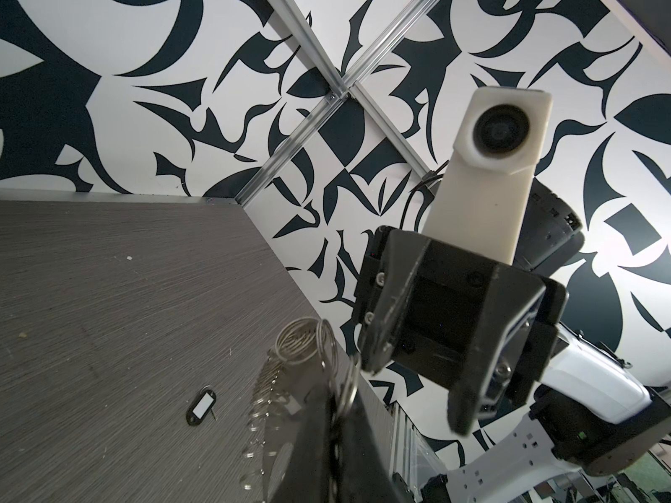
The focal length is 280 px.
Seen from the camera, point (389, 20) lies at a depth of 661 millimetres.
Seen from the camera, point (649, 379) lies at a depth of 668 millimetres.
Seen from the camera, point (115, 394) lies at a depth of 321 millimetres.
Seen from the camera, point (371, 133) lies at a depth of 755 millimetres.
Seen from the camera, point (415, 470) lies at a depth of 695 millimetres.
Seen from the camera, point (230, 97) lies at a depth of 531 millimetres.
